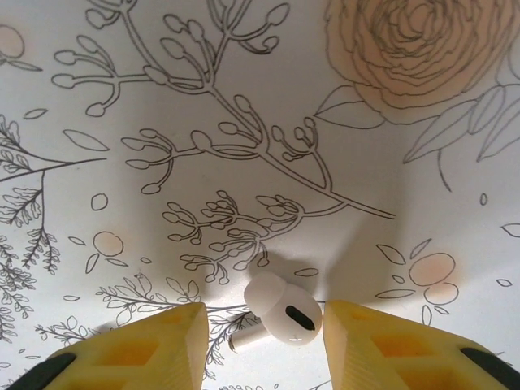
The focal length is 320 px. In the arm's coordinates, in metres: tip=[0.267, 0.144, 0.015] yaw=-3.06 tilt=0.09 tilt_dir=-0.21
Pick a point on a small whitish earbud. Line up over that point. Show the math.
Small whitish earbud: pixel (288, 310)
Going straight down, the gripper lands at: (266, 315)
Gap right in the picture ≈ 0.006 m
Gap up in the picture ≈ 0.005 m
Picture right, in the arm's axes = (cos(yaw), sin(yaw)) = (cos(-3.06), sin(-3.06)) = (-0.997, -0.082)
Picture up, in the arm's axes = (-sin(yaw), cos(yaw)) = (0.082, -0.997)
Move = gap right × picture right + gap up × picture up = 0.006 × (-0.997, -0.082) + 0.005 × (0.082, -0.997) = (-0.006, -0.005) m
Goal = tip + move = (0.267, 0.144) + (-0.006, -0.005) = (0.261, 0.139) m
Length of the move = √((-0.006)² + (-0.005)²) = 0.008 m
Lined up before the move (within 0.02 m)? 0.008 < 0.02, so yes
